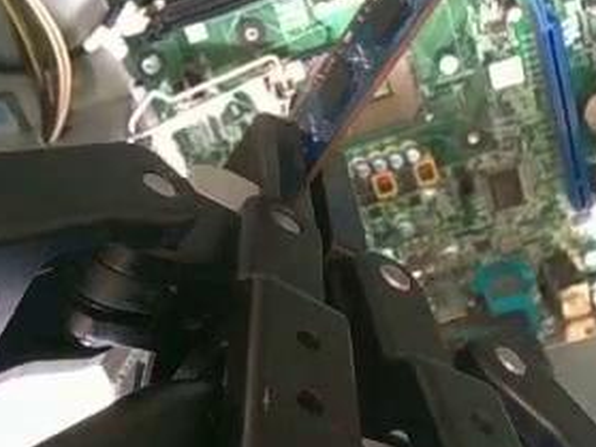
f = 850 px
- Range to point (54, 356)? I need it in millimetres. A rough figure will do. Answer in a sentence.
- Measured from the camera, point (54, 356) is 104 millimeters away.
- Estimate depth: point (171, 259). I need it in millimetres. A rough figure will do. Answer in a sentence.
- Along the camera's viewing axis, point (171, 259) is 107 millimeters out.
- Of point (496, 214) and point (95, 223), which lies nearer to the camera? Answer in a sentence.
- Between point (496, 214) and point (95, 223), the one that comes first in depth is point (95, 223).
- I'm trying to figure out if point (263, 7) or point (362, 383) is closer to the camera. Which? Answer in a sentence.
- Between point (263, 7) and point (362, 383), the one closer to the camera is point (362, 383).
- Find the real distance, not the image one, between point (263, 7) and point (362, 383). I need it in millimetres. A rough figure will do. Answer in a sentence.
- From point (263, 7) to point (362, 383) it is 255 millimeters.
